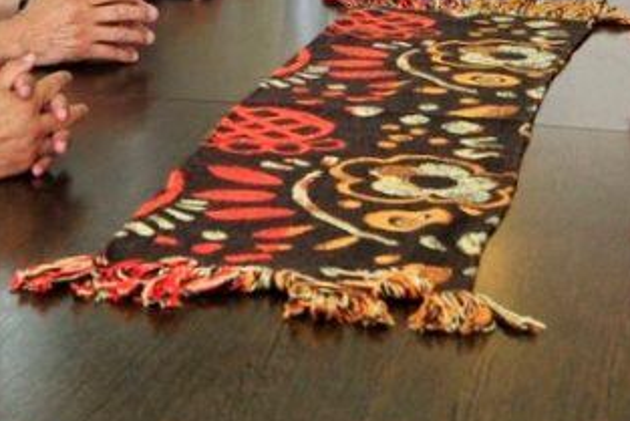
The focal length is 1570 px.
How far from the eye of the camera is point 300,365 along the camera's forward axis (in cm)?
140

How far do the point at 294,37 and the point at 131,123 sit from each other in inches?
22.1

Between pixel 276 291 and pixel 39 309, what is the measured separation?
224 mm

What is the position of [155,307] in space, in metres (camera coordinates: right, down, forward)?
(-0.15, 0.09, 1.53)

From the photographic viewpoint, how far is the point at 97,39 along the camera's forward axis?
246 centimetres

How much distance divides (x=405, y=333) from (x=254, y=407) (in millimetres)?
203

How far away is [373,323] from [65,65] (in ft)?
3.67

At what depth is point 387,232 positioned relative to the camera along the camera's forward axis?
1.70m

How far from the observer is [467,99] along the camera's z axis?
223 centimetres

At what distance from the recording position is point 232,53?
2539 millimetres

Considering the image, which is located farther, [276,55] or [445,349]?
[276,55]

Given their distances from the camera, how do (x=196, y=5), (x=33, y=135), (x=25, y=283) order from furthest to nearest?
(x=196, y=5)
(x=33, y=135)
(x=25, y=283)

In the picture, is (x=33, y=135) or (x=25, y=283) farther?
(x=33, y=135)

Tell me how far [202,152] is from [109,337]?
0.54 metres

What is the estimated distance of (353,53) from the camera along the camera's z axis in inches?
97.9

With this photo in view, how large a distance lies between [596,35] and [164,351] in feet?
4.84

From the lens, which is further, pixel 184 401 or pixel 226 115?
pixel 226 115

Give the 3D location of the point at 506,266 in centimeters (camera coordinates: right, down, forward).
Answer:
(20, 6, 162)

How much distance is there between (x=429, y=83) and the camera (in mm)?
2314

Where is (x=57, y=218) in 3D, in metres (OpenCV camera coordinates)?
(-0.28, 0.01, 1.79)

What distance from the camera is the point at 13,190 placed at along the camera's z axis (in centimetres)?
188

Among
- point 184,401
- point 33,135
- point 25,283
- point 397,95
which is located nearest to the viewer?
point 184,401

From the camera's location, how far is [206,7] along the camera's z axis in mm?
2931
